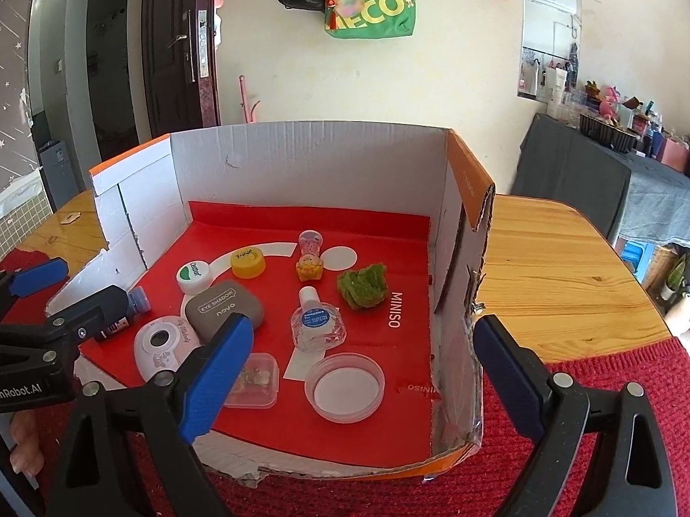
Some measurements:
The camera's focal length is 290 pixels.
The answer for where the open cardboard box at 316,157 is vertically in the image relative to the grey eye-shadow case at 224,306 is up.
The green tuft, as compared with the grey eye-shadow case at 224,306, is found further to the right in the image.
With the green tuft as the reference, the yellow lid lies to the left in the picture.
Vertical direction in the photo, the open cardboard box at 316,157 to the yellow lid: down.
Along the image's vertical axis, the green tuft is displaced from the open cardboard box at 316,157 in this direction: down.
